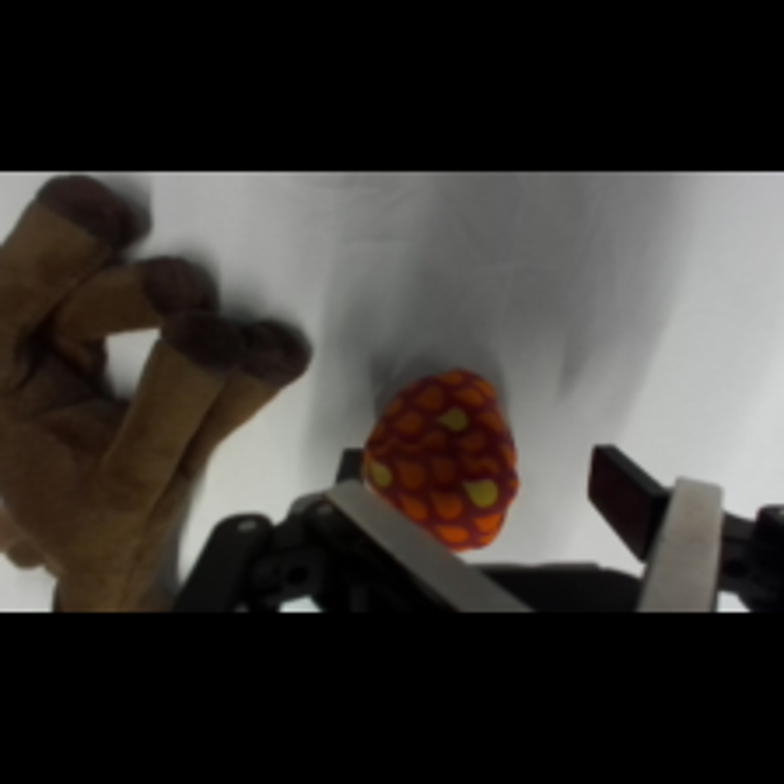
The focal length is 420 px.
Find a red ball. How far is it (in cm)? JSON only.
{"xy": [442, 460], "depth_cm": 16.0}
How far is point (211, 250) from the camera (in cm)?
17.8
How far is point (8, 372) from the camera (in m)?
0.15
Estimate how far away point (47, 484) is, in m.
0.15
